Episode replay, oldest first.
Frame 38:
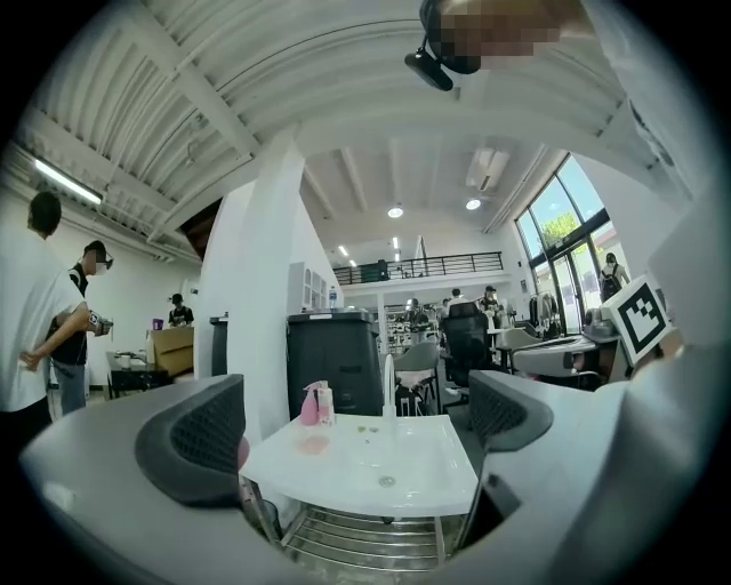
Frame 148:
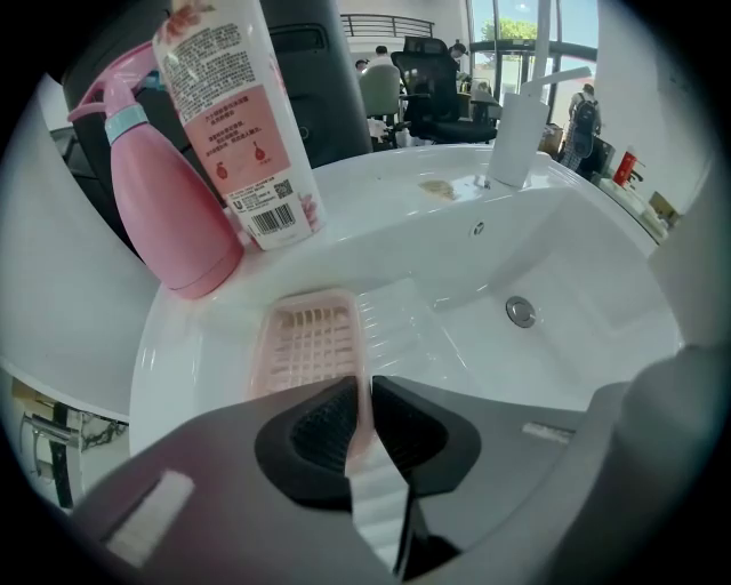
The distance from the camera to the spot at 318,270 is 0.145 m.
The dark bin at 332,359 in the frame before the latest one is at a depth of 0.916 m.
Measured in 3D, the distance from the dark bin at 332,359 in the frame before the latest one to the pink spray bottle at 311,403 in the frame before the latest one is 0.275 m.
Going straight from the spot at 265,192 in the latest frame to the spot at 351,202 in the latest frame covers 0.085 m.
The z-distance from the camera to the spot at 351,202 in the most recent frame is 0.159 m.
